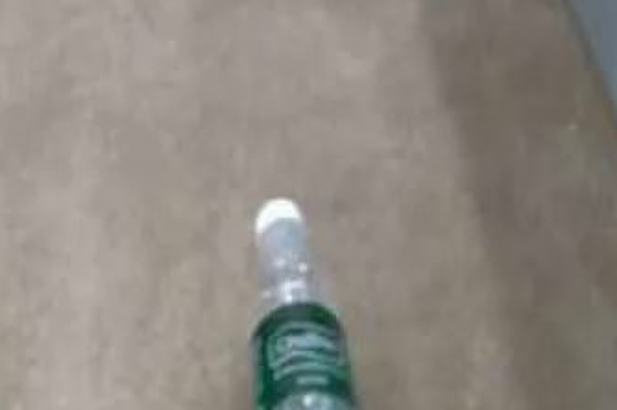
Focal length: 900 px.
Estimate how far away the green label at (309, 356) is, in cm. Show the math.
True size ≈ 5.2 cm
Edges: (255, 366), (346, 350)
Size in pixels = √((346 − 255)² + (366 − 350)²) = 92 px
Depth = focal length × true size ÷ size in pixels = 900 × 5.2 ÷ 92 = 50.9 cm
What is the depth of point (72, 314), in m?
0.63
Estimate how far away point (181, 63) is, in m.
0.80
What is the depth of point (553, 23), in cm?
77.5
